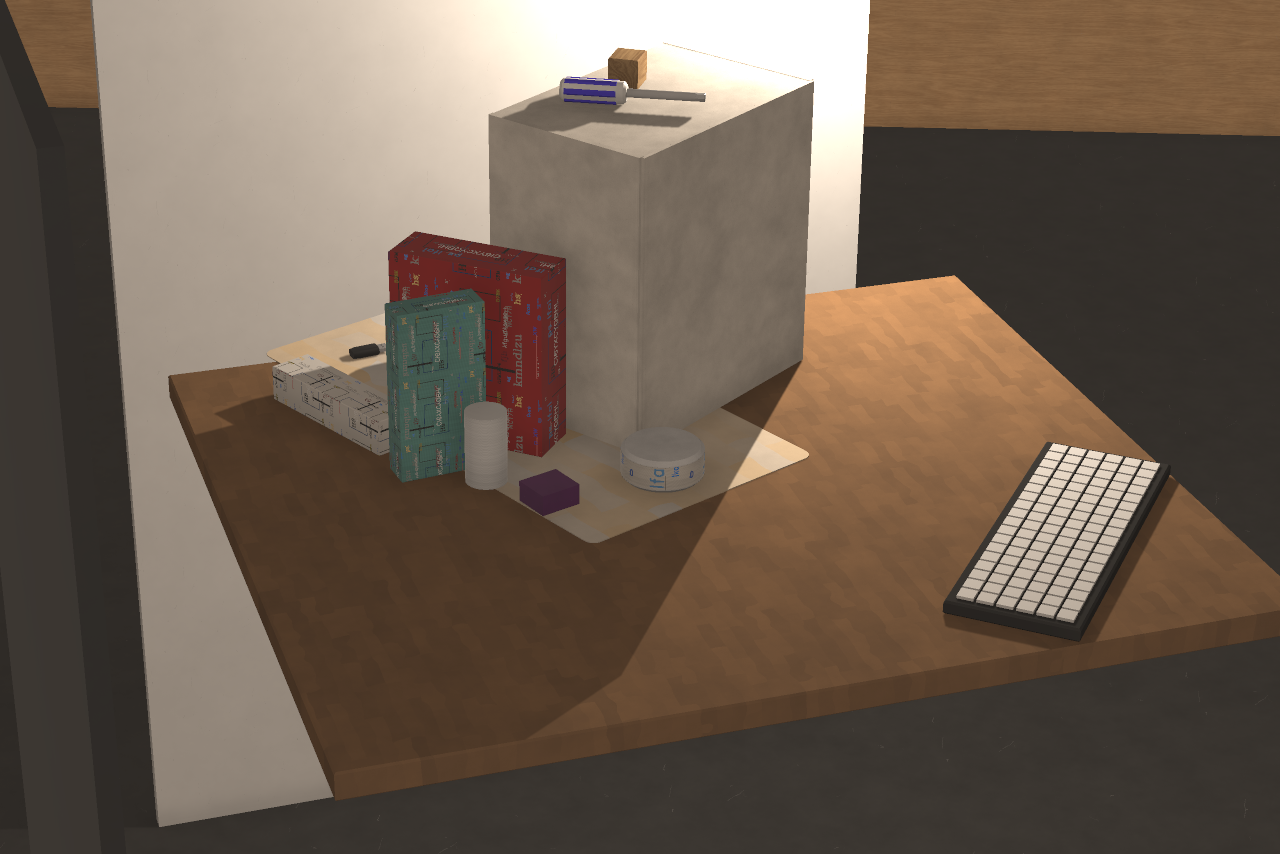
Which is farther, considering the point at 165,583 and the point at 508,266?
the point at 165,583

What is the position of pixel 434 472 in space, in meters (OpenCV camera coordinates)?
(-0.207, 0.046, 2.784)

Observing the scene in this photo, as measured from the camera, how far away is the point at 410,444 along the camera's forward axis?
9.050ft

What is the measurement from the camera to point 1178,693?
155.04 inches

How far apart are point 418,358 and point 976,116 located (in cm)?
343.9

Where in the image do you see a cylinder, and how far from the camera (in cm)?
(485,445), 274.0 cm

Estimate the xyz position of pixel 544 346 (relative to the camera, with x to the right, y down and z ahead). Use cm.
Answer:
(-9.6, -8.1, 277.7)

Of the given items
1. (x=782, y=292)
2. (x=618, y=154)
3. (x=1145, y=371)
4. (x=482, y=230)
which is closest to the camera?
(x=618, y=154)

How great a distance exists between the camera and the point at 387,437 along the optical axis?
282.6 centimetres

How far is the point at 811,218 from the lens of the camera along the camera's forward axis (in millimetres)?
3534

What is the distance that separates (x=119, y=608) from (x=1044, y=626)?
196.9cm

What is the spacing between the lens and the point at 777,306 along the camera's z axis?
2.970 metres

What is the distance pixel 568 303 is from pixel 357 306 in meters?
0.625

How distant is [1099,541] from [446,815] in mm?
1283

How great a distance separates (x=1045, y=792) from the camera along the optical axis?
3.711 meters

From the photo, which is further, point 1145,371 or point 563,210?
point 1145,371

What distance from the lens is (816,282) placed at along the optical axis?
3.577 metres

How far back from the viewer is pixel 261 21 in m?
3.187

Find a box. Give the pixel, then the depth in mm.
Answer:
(334, 401), 2858 mm
